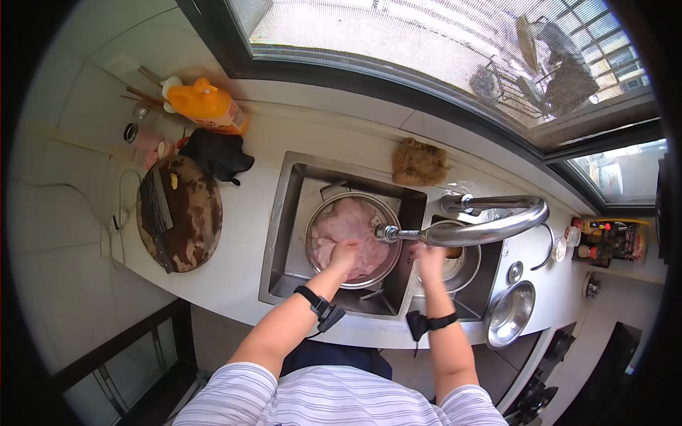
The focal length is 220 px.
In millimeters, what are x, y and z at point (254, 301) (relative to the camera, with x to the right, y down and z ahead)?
(-230, 250, 523)

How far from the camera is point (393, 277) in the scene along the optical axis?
665 millimetres

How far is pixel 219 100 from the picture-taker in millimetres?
346

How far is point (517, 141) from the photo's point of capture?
0.341 m

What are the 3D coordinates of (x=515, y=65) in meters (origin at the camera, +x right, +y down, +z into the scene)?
(0.515, -0.423, 0.374)

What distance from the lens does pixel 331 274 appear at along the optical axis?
439 mm

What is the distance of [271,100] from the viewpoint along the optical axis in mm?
478

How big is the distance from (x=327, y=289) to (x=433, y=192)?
0.375 m

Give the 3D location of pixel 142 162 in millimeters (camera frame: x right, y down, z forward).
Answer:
(-640, -153, 479)

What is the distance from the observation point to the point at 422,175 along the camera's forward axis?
51.9cm

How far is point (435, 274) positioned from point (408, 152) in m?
0.289

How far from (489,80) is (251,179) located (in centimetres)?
65.7

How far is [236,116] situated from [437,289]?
1.905 feet

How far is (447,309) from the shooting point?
38.1cm

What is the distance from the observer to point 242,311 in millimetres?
517

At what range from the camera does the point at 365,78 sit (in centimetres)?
32.5

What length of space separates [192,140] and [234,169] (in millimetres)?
164
